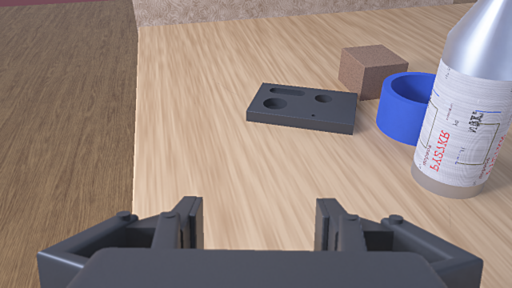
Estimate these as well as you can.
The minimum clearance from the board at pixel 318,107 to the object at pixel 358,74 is 6 mm.
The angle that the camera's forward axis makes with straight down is 56°.
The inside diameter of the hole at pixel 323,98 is 22 mm.
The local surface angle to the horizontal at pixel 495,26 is 63°.
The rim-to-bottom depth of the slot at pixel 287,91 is 5 mm.
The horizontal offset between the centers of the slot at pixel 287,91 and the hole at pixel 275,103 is 36 mm.
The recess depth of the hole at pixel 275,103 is 11 mm.
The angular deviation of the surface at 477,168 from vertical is 0°.
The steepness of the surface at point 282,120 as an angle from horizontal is 89°.
